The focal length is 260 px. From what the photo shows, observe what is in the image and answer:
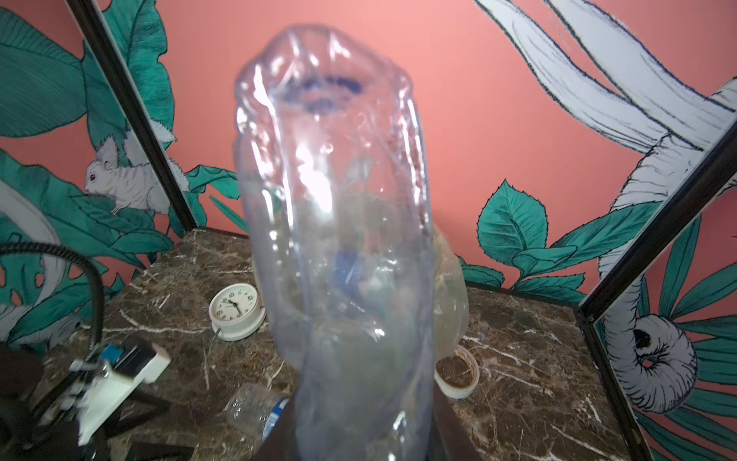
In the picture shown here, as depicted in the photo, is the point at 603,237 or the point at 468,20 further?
the point at 603,237

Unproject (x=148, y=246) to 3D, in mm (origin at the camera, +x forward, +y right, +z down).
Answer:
(767, -643, 23)

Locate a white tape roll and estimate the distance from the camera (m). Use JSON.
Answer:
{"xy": [457, 373], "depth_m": 0.517}

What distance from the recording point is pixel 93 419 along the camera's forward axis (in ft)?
0.883

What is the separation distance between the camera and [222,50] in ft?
1.791

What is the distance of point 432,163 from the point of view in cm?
57.3

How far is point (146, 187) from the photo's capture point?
73.5cm

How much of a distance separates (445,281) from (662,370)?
1.665 ft

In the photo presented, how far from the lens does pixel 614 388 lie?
54.0 cm

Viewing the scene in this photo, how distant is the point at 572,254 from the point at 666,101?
1.005 ft

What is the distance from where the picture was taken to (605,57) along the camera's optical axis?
15.92 inches

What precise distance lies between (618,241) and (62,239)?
1219 millimetres

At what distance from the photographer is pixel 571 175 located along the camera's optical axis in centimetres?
51.0

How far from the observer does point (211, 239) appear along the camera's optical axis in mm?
803

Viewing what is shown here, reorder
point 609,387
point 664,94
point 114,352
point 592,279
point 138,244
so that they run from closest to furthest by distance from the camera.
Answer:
point 114,352 → point 664,94 → point 609,387 → point 592,279 → point 138,244

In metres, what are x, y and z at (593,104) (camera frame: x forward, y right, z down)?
(0.440, 0.388, -0.214)

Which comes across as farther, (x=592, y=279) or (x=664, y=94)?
(x=592, y=279)

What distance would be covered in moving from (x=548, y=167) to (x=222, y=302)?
0.738 metres
